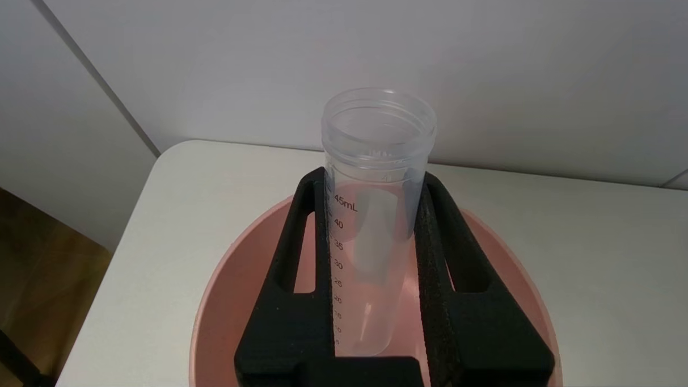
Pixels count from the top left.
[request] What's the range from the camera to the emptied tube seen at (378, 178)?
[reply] 4.1 in from the camera.
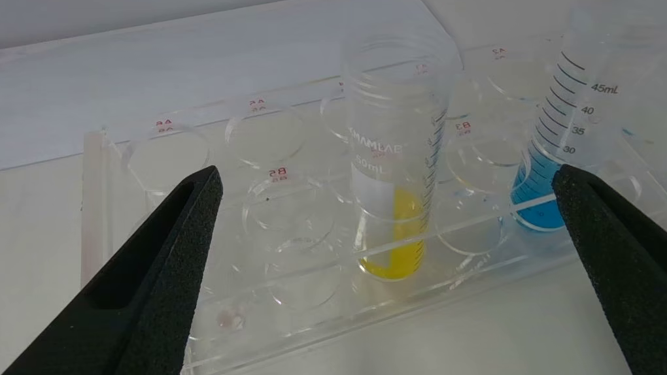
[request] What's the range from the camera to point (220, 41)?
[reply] 12.0 in from the camera.
